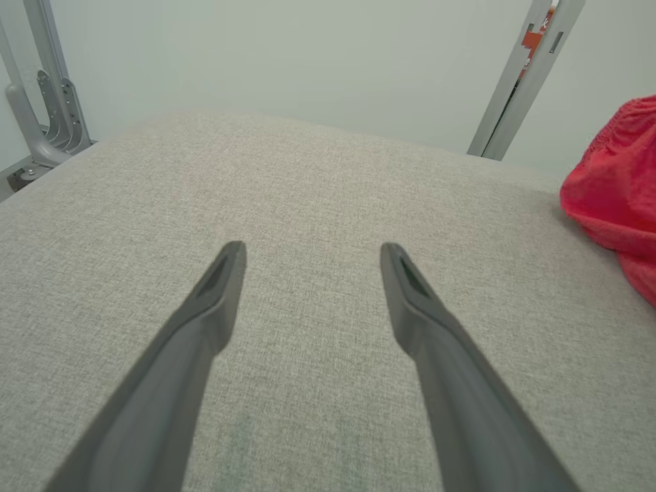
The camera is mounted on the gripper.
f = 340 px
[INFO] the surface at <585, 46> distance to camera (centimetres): 58
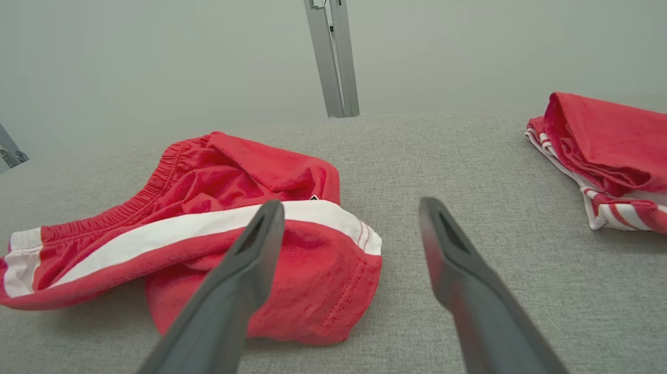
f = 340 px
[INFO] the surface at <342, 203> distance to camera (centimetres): 29
